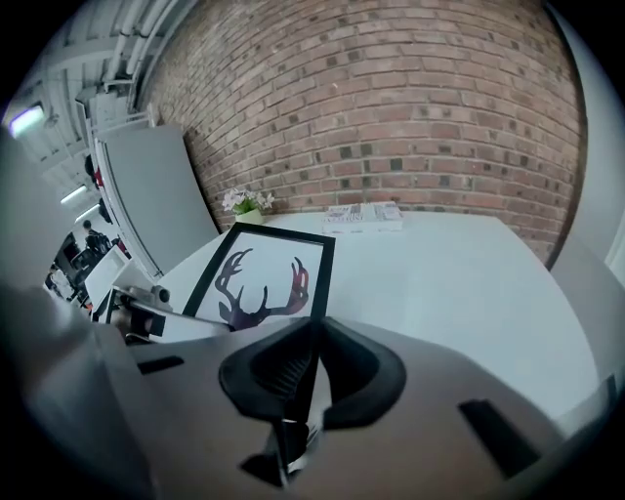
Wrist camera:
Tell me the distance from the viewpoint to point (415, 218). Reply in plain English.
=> Depth: 447mm.
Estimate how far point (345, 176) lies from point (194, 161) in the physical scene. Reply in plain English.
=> It's about 1072mm.
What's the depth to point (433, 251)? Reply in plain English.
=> Close to 297mm.
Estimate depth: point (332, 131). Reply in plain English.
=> Close to 461mm.
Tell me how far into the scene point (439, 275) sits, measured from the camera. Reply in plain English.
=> It's roughly 236mm from the lens.
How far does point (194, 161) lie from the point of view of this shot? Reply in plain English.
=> It's about 789mm away.
